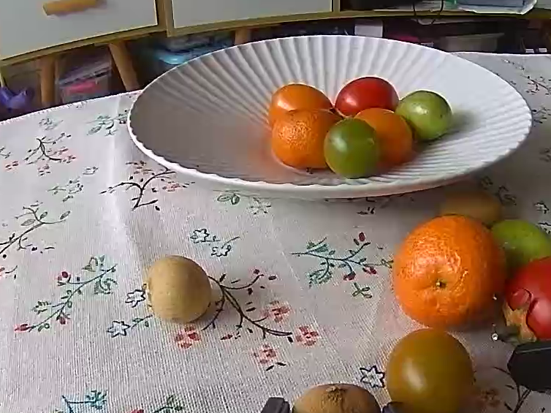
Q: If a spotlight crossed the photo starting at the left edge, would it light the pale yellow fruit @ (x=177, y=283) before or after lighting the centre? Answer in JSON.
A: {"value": "before"}
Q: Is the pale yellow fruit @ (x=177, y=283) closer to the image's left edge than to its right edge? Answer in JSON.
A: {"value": "yes"}
